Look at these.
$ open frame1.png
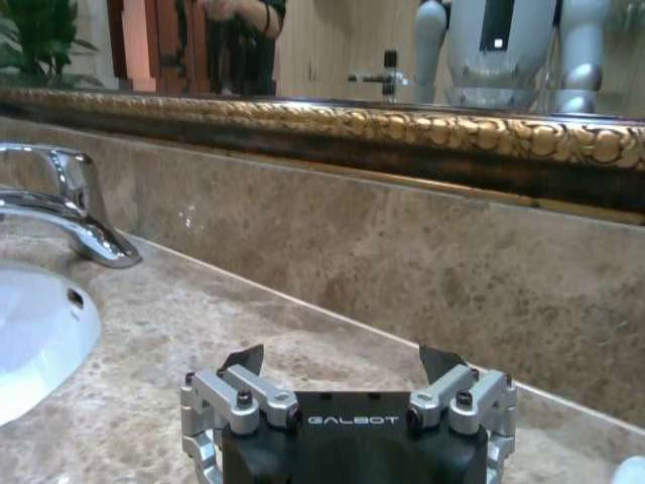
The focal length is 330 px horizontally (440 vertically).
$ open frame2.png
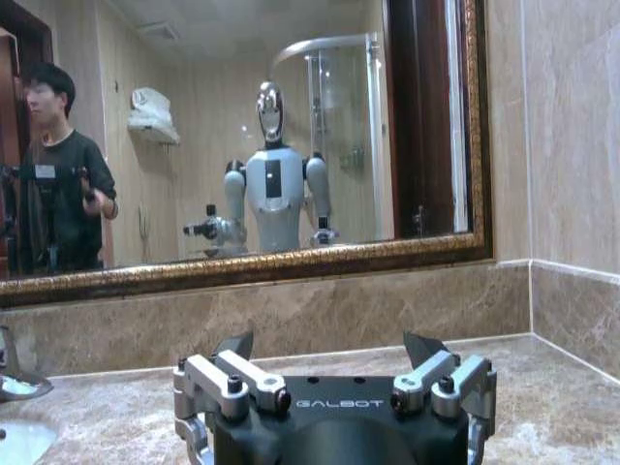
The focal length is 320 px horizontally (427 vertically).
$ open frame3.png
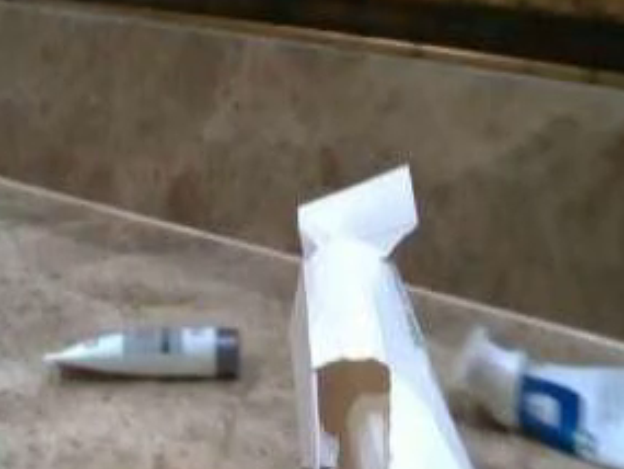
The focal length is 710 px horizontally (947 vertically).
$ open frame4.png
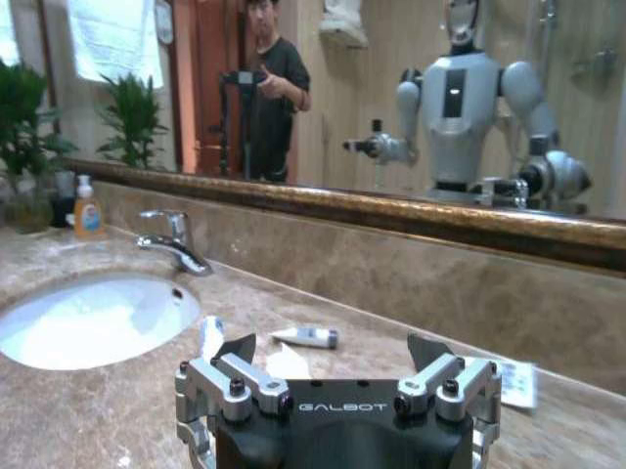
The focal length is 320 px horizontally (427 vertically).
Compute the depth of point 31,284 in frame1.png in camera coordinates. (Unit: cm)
Roughly 50.3 centimetres
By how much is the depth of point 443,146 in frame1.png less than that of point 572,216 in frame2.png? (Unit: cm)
35.7 centimetres
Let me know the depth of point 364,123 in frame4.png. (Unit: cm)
Roughly 289.3 centimetres
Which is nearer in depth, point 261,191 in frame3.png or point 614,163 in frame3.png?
Point 614,163 in frame3.png
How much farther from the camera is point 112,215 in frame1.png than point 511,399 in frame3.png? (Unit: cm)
18.9 centimetres
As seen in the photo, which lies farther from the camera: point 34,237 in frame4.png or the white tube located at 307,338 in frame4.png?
Point 34,237 in frame4.png
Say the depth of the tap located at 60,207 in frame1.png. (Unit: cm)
Roughly 44.5 centimetres
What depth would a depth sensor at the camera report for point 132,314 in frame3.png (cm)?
Roughly 48.3 centimetres
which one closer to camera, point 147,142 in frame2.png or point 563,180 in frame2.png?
Point 563,180 in frame2.png
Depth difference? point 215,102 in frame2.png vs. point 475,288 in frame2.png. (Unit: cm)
Roughly 210.6 centimetres
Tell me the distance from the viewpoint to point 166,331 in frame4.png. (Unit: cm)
Roughly 60.5 centimetres
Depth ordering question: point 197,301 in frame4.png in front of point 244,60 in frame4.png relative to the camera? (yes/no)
Yes
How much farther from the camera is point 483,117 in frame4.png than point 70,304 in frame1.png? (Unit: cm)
85.2 centimetres
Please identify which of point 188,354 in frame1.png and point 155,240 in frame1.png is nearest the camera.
Point 188,354 in frame1.png
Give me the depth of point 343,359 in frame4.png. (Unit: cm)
Roughly 51.1 centimetres
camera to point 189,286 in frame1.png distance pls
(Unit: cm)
Roughly 43.1 centimetres
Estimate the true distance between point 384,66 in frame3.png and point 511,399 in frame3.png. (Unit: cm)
Roughly 18.6 centimetres
